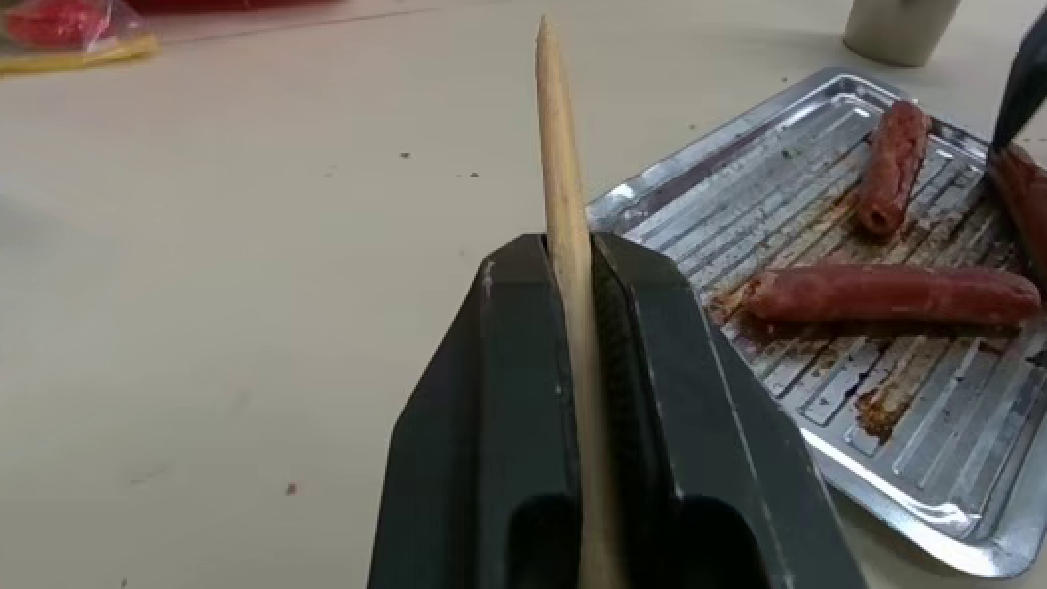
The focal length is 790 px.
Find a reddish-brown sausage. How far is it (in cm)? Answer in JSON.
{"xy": [897, 155], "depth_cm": 29.8}
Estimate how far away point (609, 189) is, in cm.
27.1
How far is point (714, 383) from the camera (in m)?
0.068
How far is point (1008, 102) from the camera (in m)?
0.297
